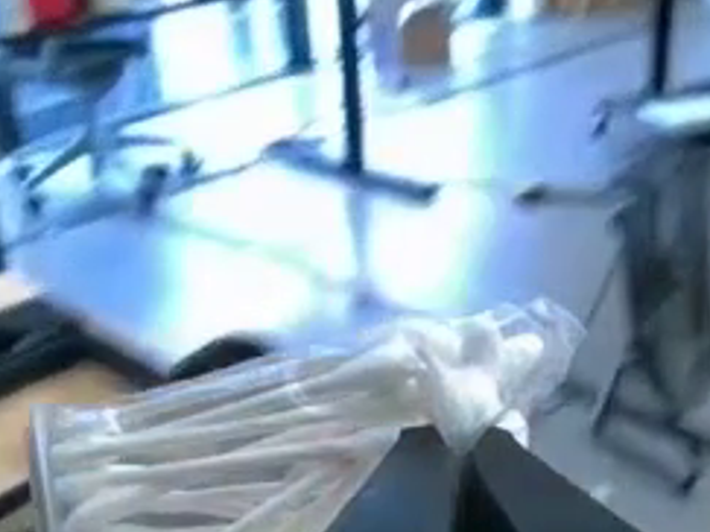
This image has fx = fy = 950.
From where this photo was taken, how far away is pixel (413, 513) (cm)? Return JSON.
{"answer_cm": 8.0}
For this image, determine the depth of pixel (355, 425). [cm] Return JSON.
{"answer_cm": 12.2}
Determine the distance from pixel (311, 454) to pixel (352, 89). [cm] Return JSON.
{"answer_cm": 334.3}
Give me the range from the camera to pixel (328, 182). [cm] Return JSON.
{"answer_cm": 344.8}
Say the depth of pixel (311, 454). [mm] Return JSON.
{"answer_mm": 124}
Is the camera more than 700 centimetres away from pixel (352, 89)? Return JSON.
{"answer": false}
